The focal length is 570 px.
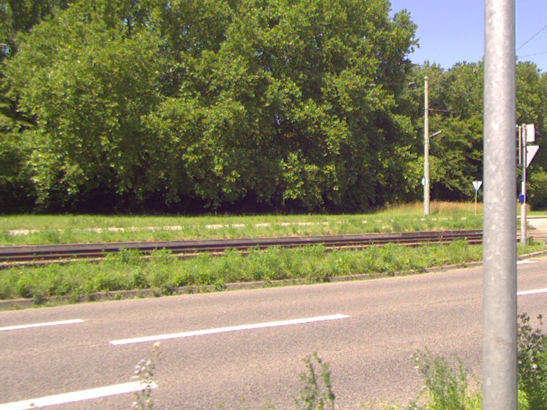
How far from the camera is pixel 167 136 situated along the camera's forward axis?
36.8m

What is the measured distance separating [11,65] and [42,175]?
10372 mm

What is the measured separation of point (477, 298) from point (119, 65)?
105 feet

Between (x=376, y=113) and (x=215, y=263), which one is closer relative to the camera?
(x=215, y=263)

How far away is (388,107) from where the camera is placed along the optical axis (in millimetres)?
57911

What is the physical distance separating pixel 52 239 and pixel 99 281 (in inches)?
330

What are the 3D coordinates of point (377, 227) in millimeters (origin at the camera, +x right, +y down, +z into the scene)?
(4367, 892, 23412)

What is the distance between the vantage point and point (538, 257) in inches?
546

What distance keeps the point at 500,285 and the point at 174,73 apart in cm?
4979

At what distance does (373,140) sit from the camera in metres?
51.2

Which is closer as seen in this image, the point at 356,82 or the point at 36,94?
the point at 36,94

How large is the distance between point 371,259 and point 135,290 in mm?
5232

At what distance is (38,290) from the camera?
9294mm

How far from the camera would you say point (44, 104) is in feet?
122

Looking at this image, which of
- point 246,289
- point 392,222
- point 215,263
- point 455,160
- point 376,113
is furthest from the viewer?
point 455,160

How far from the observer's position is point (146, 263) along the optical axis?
1061cm

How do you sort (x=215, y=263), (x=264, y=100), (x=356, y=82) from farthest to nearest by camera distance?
(x=356, y=82) → (x=264, y=100) → (x=215, y=263)

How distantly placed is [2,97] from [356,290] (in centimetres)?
4595

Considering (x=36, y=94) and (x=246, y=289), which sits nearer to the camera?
(x=246, y=289)

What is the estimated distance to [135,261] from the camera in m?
10.7

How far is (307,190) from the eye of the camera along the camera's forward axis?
43942 mm

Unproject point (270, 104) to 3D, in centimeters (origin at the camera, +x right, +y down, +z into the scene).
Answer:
(-12, -769, 4494)

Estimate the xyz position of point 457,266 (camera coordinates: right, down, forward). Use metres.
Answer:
(4.18, 1.34, 12.55)
